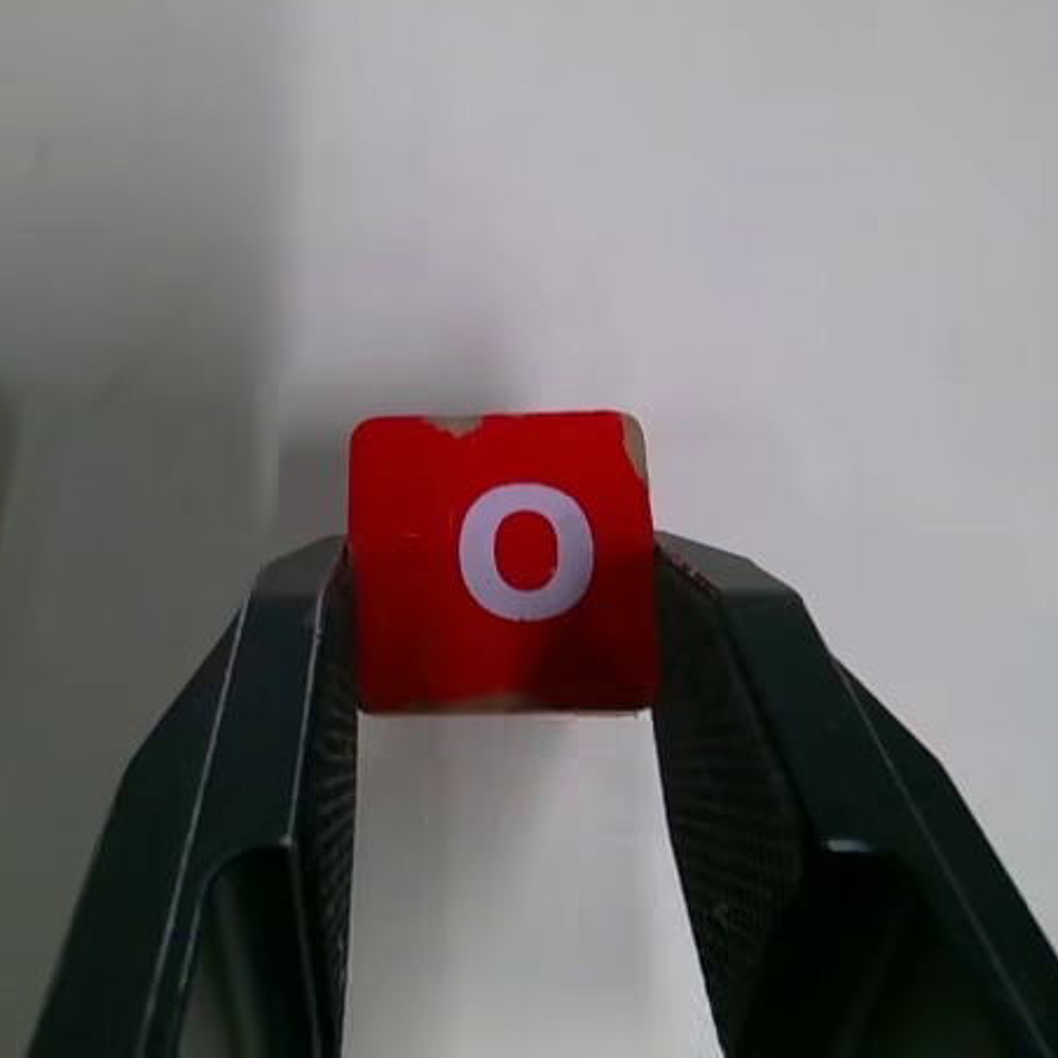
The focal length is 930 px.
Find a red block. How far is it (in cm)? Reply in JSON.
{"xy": [504, 544], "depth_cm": 9.5}
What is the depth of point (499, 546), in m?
0.095
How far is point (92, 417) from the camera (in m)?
0.132
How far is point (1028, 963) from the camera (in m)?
0.055
